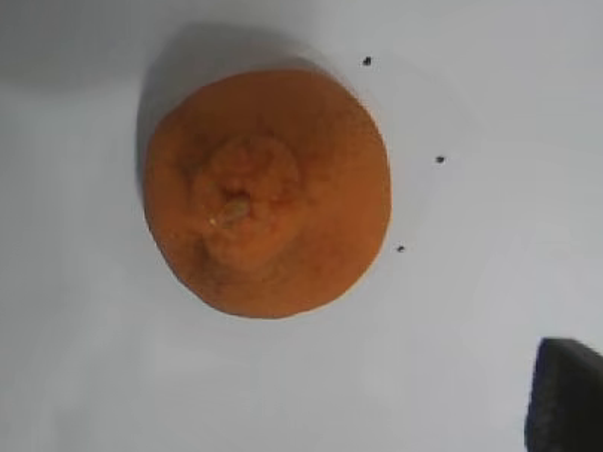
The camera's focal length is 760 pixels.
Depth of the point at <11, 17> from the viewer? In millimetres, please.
266 mm
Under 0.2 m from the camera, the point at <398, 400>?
no
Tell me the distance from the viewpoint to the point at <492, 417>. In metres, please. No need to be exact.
0.28 m
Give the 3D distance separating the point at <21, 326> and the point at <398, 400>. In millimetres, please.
142 mm
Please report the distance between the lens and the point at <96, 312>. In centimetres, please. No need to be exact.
28 cm
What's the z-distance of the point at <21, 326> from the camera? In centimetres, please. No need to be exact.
28 cm
